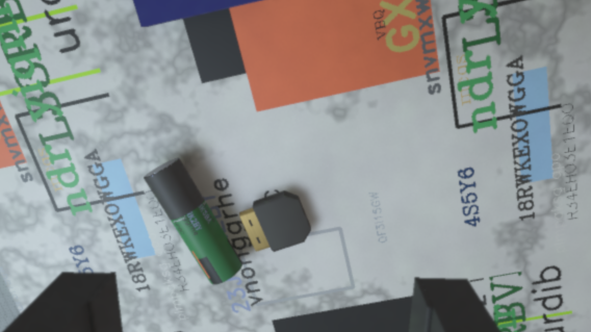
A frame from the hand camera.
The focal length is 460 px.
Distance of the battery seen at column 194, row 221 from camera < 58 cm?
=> yep
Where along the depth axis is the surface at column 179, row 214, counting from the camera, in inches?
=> 9.4 in
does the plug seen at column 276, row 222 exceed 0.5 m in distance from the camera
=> nope
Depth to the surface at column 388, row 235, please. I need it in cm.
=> 25.9 cm
